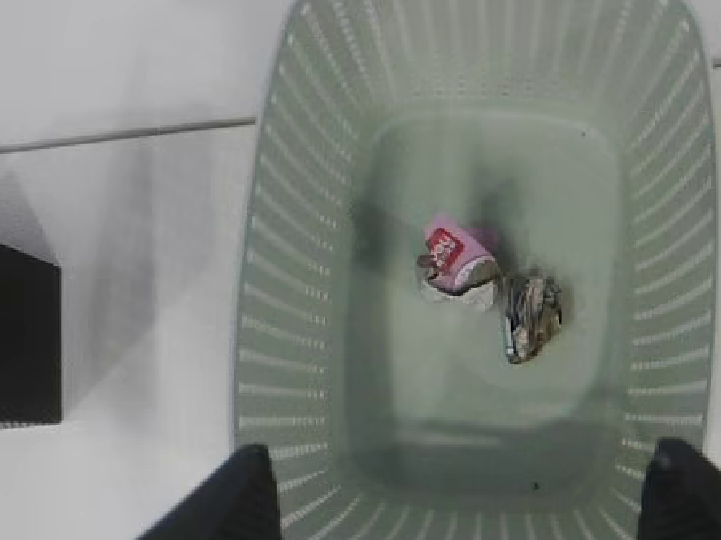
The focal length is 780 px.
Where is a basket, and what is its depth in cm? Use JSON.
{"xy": [532, 106], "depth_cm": 35.5}
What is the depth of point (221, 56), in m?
0.370
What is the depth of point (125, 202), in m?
0.360
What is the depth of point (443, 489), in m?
0.331
